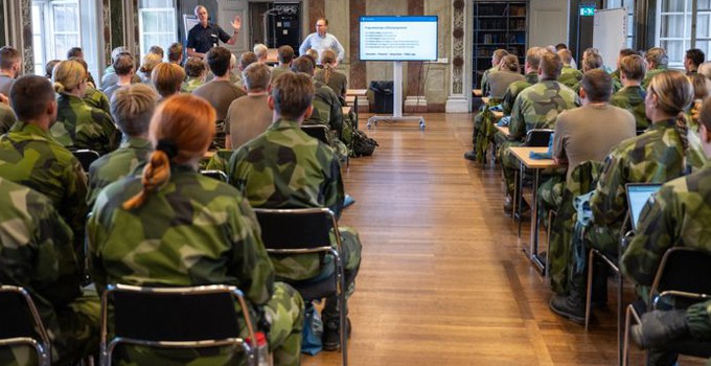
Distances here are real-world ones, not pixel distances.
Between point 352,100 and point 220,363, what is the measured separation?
8.35 metres

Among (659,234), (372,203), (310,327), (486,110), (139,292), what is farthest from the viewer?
(486,110)

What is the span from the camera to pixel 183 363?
239 cm

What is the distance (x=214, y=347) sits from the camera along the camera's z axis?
94.5 inches

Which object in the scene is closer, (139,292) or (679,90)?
(139,292)

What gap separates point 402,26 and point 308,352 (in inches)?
384

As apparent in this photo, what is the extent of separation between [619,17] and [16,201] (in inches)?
472

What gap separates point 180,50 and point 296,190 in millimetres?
6057

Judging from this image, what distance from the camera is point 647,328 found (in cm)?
260

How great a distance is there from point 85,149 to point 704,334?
11.8ft

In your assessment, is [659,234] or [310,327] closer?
[659,234]

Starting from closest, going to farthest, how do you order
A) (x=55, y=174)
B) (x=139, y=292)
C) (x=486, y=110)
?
(x=139, y=292)
(x=55, y=174)
(x=486, y=110)

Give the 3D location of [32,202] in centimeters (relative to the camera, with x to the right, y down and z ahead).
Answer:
(-92, 6, 246)

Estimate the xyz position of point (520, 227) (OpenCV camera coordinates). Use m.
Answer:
(1.19, 0.32, 6.27)

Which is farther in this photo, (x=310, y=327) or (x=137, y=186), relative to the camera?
(x=310, y=327)

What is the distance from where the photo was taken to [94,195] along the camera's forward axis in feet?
10.5

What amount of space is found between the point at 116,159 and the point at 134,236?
1.00 m

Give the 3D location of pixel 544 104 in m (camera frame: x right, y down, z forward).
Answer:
(1.36, -0.57, 6.23)

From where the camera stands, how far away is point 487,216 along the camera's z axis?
22.6 feet

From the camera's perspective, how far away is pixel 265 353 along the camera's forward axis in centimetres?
251

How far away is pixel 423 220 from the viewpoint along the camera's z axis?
675 centimetres

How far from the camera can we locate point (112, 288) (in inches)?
90.6

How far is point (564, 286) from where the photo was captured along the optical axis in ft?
15.1
